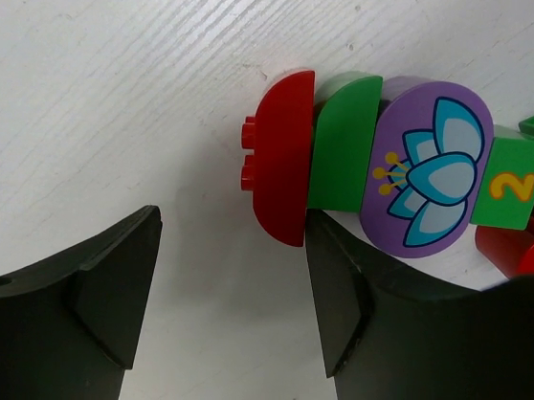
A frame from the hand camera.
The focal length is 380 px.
If the arm must stay on the far side of the flower at (435, 179) from the green brick at (518, 161), which side of the flower at (435, 179) should it be on, left or right? left
If a wipe transition reveals the image starting from the left edge, is the gripper revealed before or after the flower at (435, 179)? before
